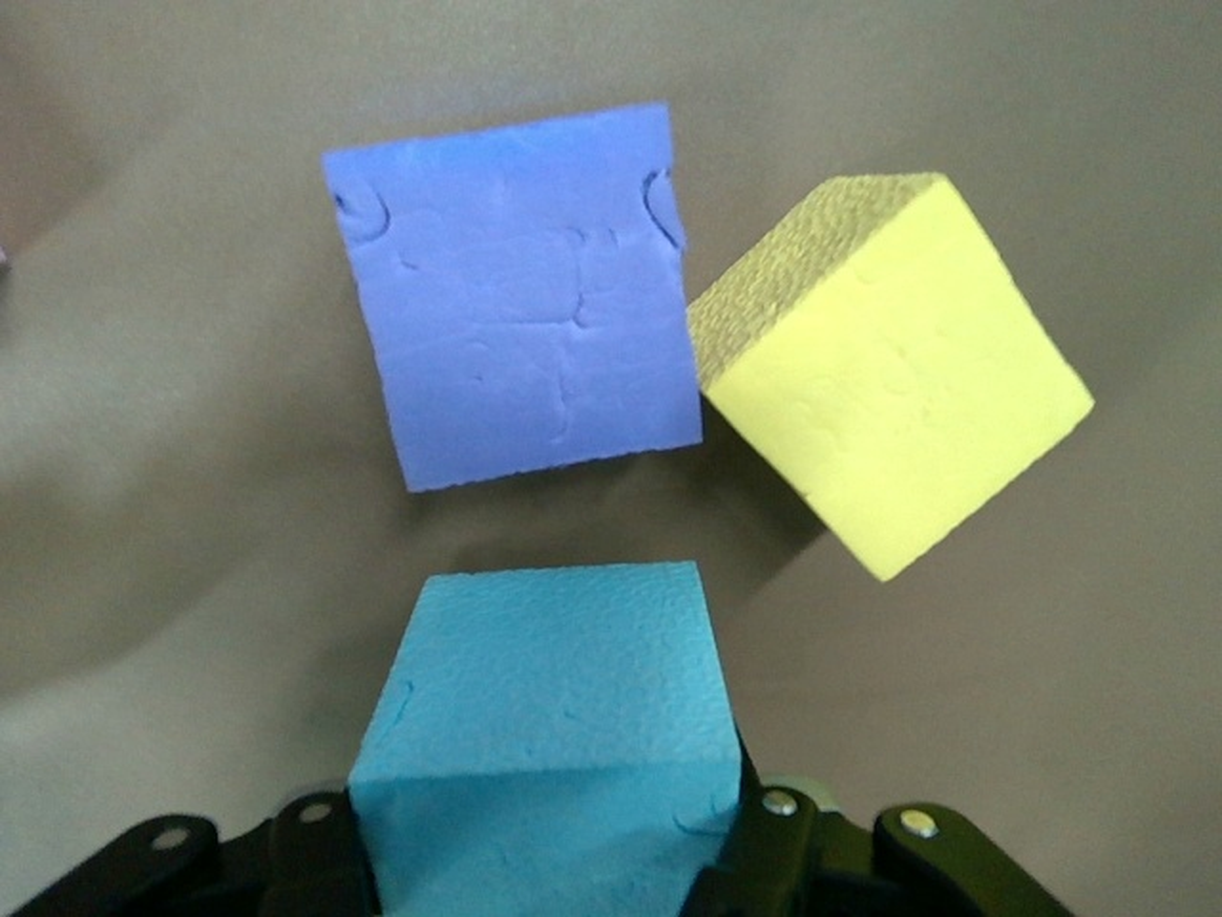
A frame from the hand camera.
How much jaw opening does the purple block located at (514,287) require? Tell me briefly.
Something like 5.7 cm.
When you look at this photo, can you tell me which of the two, the yellow block located at (898,371) or the light blue block located at (552,738), is positioned farther away from the camera that took it? Tell me briefly.
The yellow block sits farther back.
